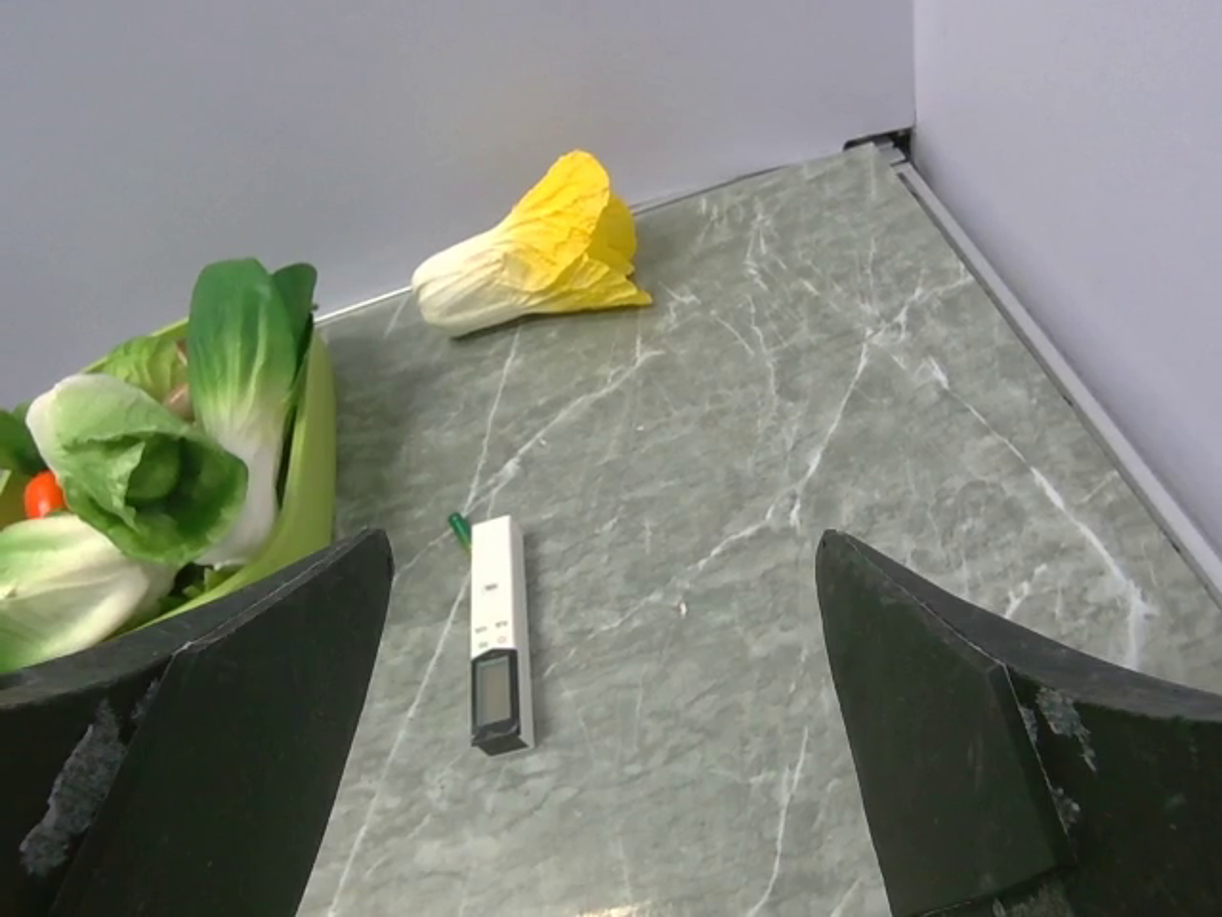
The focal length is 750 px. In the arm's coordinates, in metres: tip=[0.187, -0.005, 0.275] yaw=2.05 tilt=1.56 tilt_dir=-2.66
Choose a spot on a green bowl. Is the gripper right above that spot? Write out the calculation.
Green bowl: pixel (302, 530)
Spot straight below the gripper: (790, 848)
Offset right in the image: about -0.291 m
Offset up in the image: about 0.195 m
Image right, in the arm's axes = (cos(yaw), sin(yaw)) = (cos(2.05), sin(2.05)) = (-0.461, 0.887)
Image up, in the arm's axes = (-sin(yaw), cos(yaw)) = (-0.887, -0.461)
Move = offset right * image right + offset up * image up = -0.291 * (-0.461, 0.887) + 0.195 * (-0.887, -0.461) = (-0.039, -0.348) m
Goal = tip + move = (0.187, -0.005) + (-0.039, -0.348) = (0.148, -0.353) m
Distance to move = sqrt((-0.039)^2 + (-0.348)^2) = 0.350 m
Lined up (within 0.02 m)? 0.350 >= 0.02, so no
